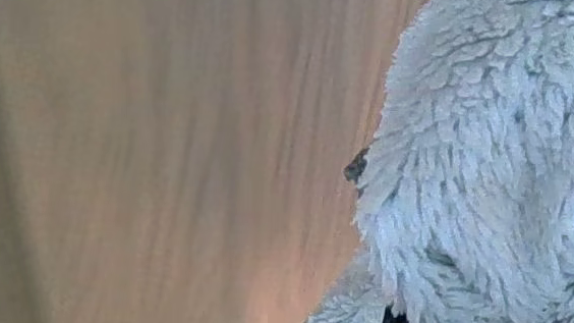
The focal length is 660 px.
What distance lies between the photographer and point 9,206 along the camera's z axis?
1.392 ft

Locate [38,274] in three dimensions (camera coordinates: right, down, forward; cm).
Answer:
(-15.1, 7.2, 45.0)

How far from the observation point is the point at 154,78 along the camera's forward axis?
0.370 metres

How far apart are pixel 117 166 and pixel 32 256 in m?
0.093

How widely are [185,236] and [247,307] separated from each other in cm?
5.6

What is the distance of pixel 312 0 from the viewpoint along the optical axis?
324mm

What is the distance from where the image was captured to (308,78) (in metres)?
0.338

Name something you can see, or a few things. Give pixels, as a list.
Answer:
- cloth (572, 108)

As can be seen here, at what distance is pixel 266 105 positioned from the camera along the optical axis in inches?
13.87

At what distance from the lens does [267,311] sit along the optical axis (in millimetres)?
403

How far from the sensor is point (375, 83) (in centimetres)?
32.5

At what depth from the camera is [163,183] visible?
0.394 meters

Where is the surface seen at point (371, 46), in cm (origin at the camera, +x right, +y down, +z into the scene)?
(4.1, -5.4, 32.0)

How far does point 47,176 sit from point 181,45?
0.406 feet

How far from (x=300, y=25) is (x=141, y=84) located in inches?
3.73
